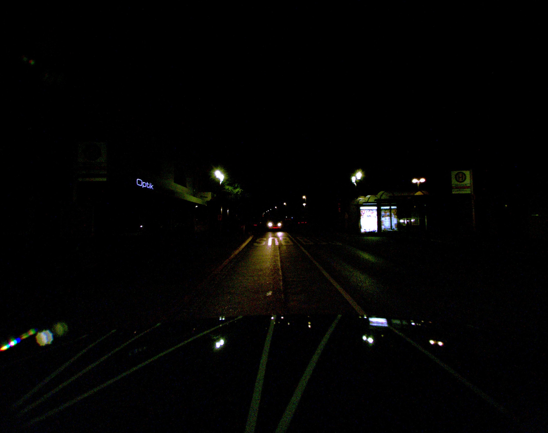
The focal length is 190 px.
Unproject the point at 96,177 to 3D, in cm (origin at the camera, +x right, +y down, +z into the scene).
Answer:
(-439, -100, 474)

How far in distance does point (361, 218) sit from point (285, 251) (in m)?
7.48

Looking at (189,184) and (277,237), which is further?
(189,184)

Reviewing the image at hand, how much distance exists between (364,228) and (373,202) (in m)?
2.28

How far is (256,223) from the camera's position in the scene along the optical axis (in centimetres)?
3078

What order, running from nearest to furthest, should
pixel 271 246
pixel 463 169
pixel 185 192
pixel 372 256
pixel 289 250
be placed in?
pixel 372 256
pixel 289 250
pixel 271 246
pixel 185 192
pixel 463 169

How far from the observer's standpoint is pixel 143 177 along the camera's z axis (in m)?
11.4

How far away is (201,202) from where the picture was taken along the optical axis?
17.2 metres

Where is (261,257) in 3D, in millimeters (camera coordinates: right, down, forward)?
(-581, 1631, 8151)

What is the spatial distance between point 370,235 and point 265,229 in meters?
14.9

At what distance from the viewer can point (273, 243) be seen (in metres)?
12.3

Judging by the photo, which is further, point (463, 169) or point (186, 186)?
point (463, 169)

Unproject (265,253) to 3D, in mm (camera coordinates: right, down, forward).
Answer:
(-475, 1610, 9008)

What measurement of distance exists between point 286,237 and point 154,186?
376 inches

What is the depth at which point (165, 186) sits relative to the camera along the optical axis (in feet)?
44.7

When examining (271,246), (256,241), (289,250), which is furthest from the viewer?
(256,241)

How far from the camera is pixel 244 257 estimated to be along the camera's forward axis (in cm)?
829

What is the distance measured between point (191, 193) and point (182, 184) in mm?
1284

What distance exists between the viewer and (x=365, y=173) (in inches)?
1701

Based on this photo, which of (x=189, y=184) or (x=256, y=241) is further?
(x=189, y=184)

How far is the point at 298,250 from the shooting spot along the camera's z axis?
369 inches

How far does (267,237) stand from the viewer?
15.9 m

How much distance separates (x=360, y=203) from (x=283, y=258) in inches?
348
